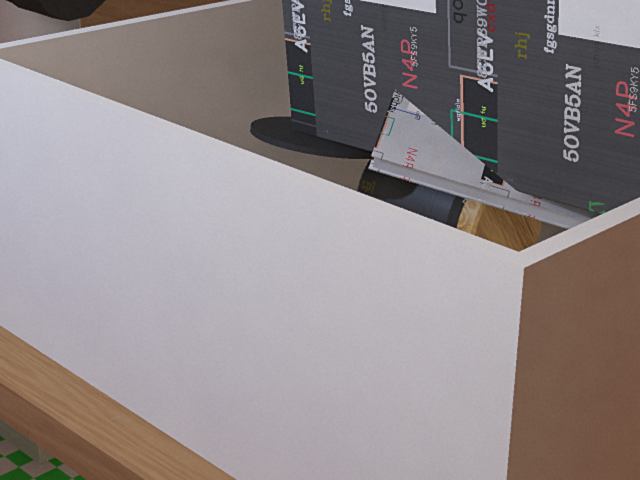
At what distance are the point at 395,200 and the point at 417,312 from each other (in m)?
0.33

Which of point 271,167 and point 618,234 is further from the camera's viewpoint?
point 271,167

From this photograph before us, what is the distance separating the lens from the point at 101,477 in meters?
0.63

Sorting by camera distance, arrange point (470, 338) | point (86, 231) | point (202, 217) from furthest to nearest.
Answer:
point (86, 231) > point (202, 217) > point (470, 338)

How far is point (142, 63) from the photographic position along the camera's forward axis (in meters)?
0.77

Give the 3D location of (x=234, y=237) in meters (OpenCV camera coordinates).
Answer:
(-0.038, -0.001, 0.545)

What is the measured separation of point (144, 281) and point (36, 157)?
0.339 ft

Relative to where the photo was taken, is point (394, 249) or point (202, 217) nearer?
point (394, 249)

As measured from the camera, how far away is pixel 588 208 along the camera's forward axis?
0.65 metres

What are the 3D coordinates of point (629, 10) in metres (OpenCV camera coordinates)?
(0.152, -0.112, 0.593)

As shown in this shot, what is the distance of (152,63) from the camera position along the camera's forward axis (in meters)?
0.78

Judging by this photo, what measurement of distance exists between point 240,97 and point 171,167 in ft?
0.91

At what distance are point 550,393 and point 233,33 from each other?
42.8 centimetres

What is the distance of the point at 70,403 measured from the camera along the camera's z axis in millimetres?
664

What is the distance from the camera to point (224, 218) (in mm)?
546

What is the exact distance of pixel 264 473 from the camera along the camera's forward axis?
1.901 ft

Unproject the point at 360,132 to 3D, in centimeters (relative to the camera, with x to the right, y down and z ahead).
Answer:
(2.5, -6.7, 75.0)

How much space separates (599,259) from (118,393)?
30.6cm

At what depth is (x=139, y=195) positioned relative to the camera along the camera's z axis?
59.2cm

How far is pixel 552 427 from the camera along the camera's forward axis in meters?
0.47

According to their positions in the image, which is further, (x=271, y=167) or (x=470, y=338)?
(x=271, y=167)

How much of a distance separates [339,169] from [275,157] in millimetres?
71

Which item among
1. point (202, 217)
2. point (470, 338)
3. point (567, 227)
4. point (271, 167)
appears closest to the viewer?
point (470, 338)
